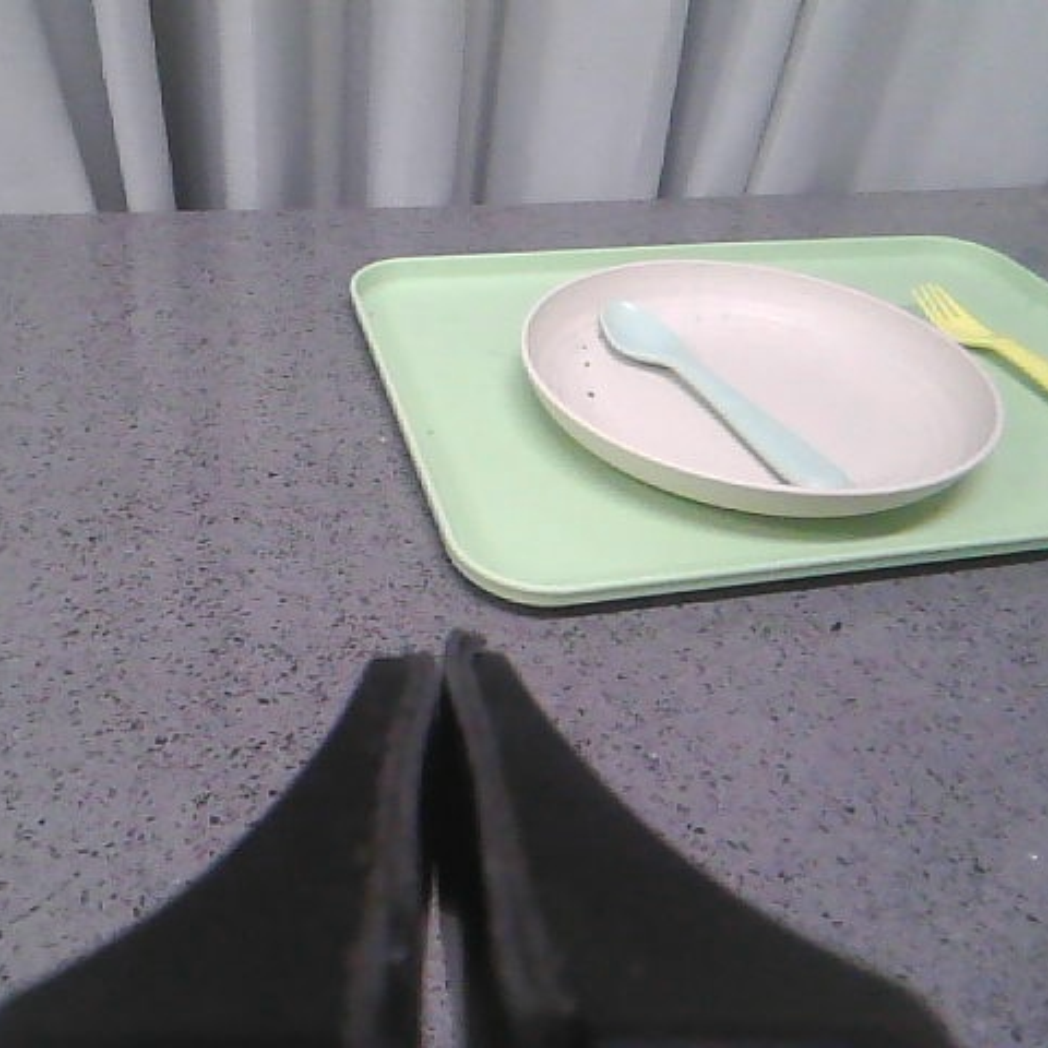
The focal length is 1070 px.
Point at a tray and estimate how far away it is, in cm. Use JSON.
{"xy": [553, 529], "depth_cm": 39.9}
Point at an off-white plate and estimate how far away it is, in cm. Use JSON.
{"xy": [874, 387], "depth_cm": 48.5}
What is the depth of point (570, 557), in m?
0.39
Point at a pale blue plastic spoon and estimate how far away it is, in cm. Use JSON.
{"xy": [636, 332], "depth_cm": 50.3}
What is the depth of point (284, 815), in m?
0.08
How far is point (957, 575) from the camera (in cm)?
39.5
